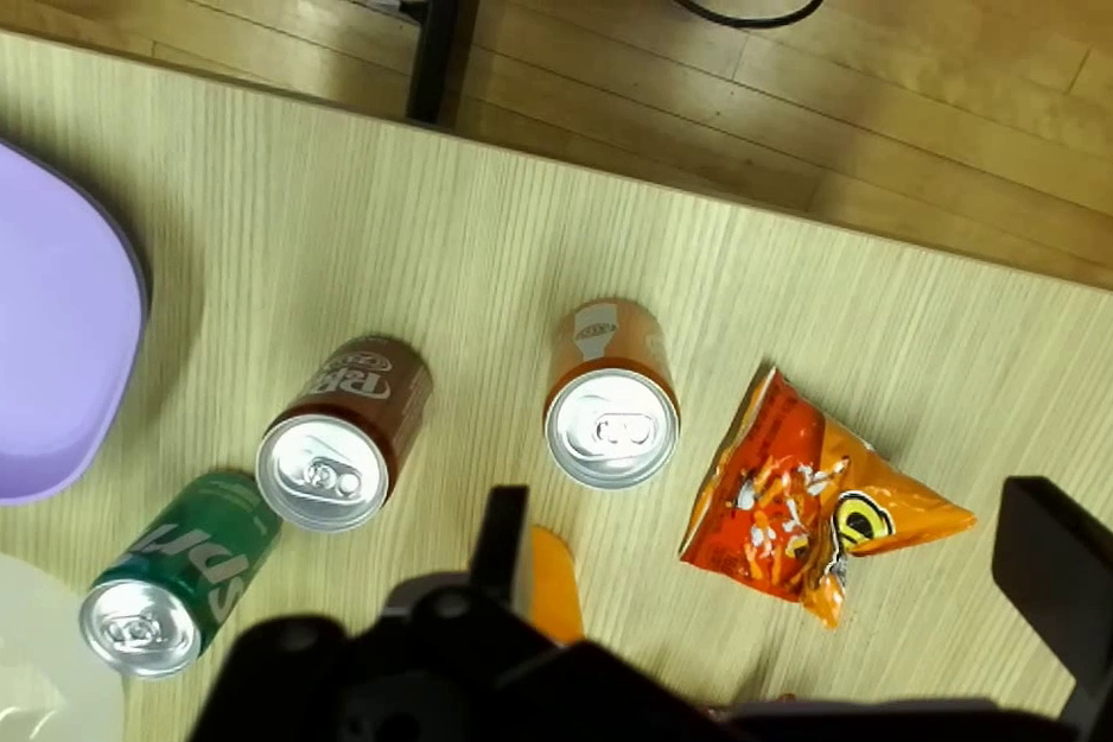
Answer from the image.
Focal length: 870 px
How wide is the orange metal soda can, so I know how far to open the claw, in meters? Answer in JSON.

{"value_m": 0.052}

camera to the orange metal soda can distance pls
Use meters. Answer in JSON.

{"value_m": 0.340}

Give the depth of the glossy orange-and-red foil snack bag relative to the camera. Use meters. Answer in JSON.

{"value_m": 0.435}

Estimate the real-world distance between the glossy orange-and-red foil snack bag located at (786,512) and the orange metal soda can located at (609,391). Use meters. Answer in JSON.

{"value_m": 0.142}

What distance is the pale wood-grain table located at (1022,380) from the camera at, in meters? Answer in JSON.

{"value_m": 0.447}

